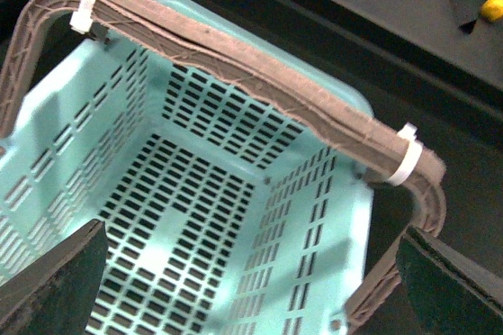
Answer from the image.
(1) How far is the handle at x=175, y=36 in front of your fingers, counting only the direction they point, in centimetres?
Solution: 10
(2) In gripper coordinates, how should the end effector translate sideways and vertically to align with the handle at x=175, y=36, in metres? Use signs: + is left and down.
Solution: +0.03, -0.03
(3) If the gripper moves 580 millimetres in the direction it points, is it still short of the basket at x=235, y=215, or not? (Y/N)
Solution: N
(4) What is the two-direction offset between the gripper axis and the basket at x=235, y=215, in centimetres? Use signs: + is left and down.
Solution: -1, +24
